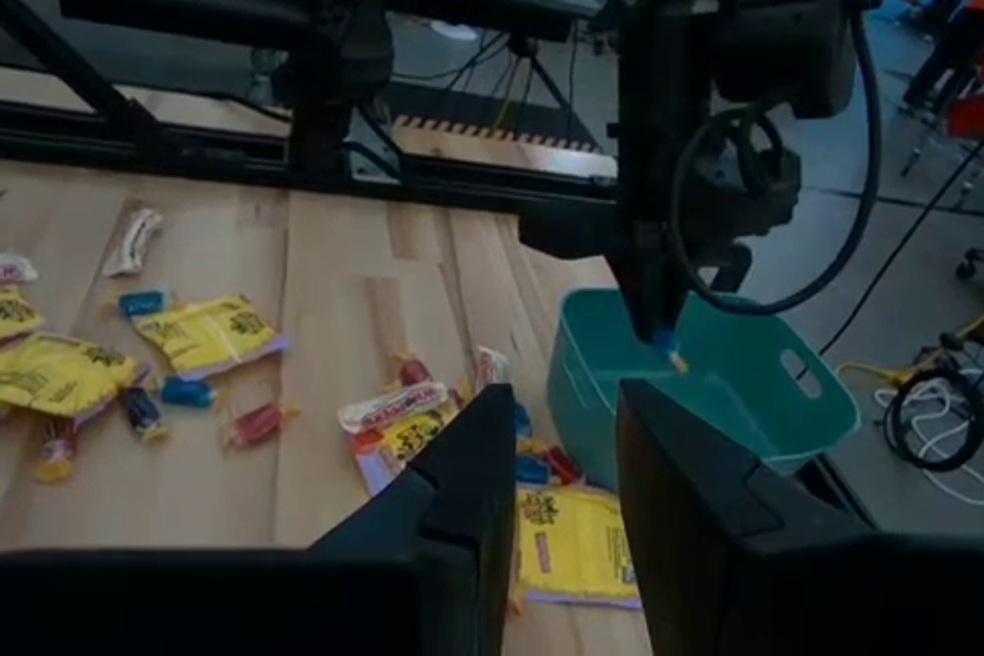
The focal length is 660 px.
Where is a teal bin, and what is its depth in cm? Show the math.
Pixel: (778, 414)
Edges: (548, 389), (845, 389)
Size in pixels = 845 - 548 = 297 px
True size: about 21.8 cm
Distance from the camera = focal length * true size / size in pixels = 660 * 21.8 / 297 = 48.4 cm
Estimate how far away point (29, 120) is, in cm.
59.1
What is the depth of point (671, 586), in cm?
7.7
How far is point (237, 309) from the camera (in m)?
0.48
